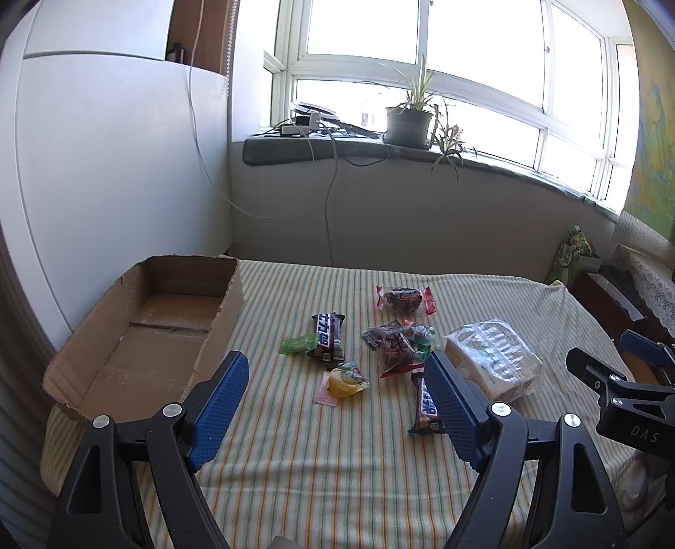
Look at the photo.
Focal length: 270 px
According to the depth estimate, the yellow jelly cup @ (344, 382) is 24.7 cm from the camera.
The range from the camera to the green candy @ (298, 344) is 29.6 cm.
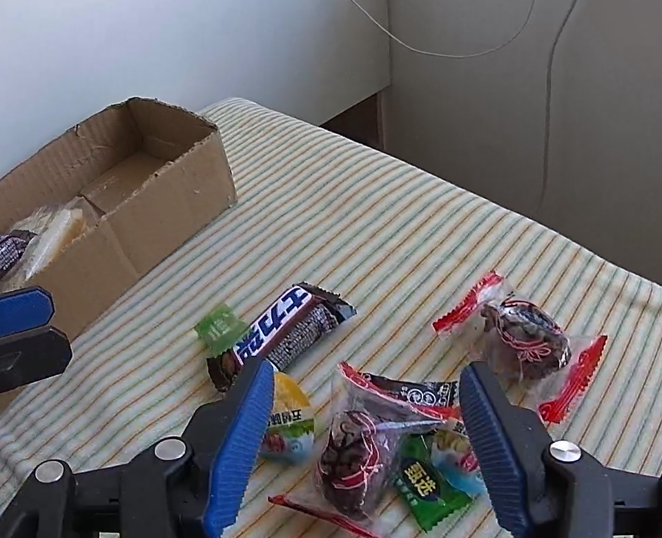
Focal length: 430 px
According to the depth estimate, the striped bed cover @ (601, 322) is 20.6 cm from the camera.
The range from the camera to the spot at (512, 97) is 53.9 cm.
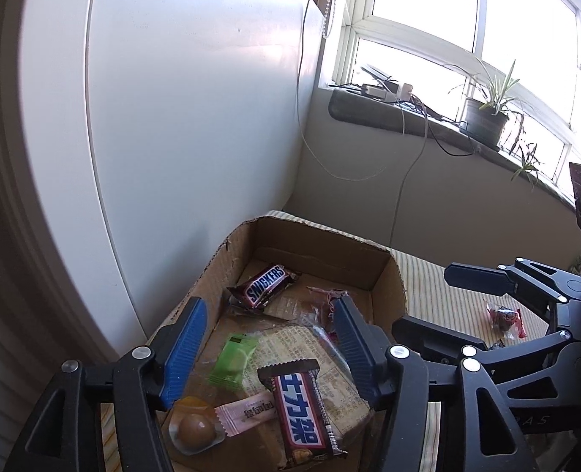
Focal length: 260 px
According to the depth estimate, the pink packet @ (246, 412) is 13.1 cm from the camera.
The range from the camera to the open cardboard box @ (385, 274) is 27.0 cm.
